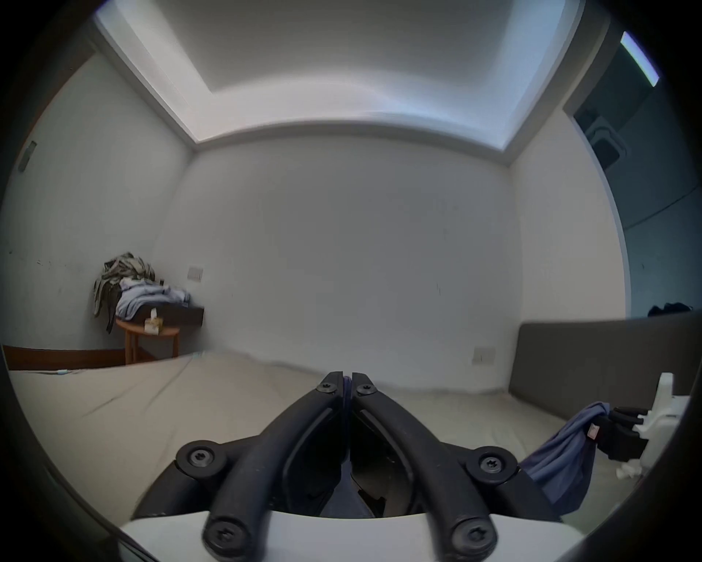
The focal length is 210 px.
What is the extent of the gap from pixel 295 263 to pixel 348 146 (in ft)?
3.43

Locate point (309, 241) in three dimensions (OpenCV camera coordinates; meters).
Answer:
(-0.278, -0.269, 1.348)

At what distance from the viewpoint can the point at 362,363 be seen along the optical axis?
1205 mm

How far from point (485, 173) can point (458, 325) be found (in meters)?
1.25

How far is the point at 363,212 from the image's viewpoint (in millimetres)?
1352

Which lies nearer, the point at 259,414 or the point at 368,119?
the point at 259,414

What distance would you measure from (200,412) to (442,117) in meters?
2.46

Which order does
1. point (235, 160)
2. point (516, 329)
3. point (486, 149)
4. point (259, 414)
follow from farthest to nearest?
point (235, 160) → point (486, 149) → point (516, 329) → point (259, 414)

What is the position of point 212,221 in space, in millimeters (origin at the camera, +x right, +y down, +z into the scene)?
(-1157, -504, 1449)

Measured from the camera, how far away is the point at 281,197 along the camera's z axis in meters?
1.43

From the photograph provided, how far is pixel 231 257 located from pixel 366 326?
42.86 inches

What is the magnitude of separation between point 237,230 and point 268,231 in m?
0.28

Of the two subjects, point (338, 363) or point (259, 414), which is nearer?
point (259, 414)

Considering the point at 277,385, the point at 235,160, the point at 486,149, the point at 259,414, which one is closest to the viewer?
the point at 259,414

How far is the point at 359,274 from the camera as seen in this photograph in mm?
1288

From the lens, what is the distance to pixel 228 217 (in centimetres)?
144.0

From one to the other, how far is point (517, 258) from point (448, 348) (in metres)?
0.85

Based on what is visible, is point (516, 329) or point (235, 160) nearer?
point (516, 329)

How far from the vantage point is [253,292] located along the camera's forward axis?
4.348 feet

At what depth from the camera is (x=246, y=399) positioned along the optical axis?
0.68m

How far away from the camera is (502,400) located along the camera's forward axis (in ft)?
2.98

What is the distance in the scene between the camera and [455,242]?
4.164 ft

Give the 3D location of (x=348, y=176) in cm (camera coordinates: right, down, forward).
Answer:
(-2.3, -77.9, 141.0)
